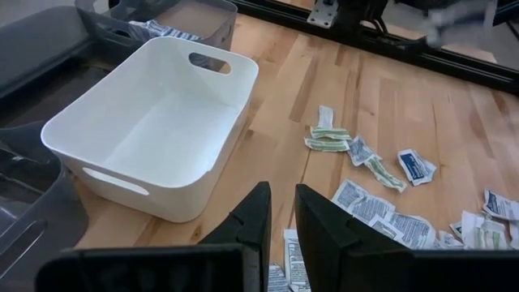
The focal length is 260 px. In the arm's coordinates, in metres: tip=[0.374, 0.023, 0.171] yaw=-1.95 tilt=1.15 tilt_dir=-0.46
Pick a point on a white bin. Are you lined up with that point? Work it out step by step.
White bin: pixel (154, 122)
Going straight down, the gripper lands: below the image
Error right in the image ~ -0.135 m
Error up in the image ~ 0.224 m
Image right, in the arm's axes = (cos(yaw), sin(yaw)) = (cos(-1.95), sin(-1.95)) = (-0.370, -0.929)
Image up, in the arm's axes = (-sin(yaw), cos(yaw)) = (0.929, -0.370)
Move = error right * image right + error up * image up = -0.135 * (-0.370, -0.929) + 0.224 * (0.929, -0.370) = (0.258, 0.043) m
Target = tip + move = (0.374, 0.023) + (0.258, 0.043) = (0.632, 0.066) m
Length of the move = sqrt(0.258**2 + 0.043**2) = 0.262 m
Lined up (within 0.02 m)? 0.262 >= 0.02, so no
